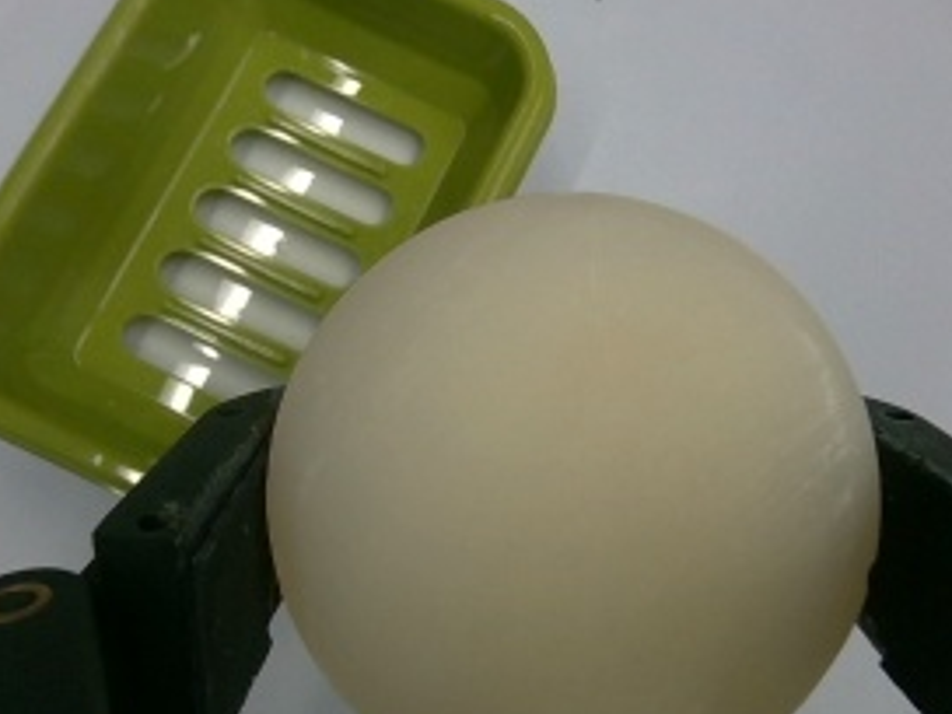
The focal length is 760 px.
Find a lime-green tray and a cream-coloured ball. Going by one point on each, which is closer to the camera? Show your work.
Lime-green tray: pixel (299, 110), depth ≈ 19.0 cm
Cream-coloured ball: pixel (575, 467), depth ≈ 7.1 cm
Compare the depths: 7.1 < 19.0
Answer: cream-coloured ball
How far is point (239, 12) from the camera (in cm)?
18.4
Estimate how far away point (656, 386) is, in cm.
7.2
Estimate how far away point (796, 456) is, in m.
0.07
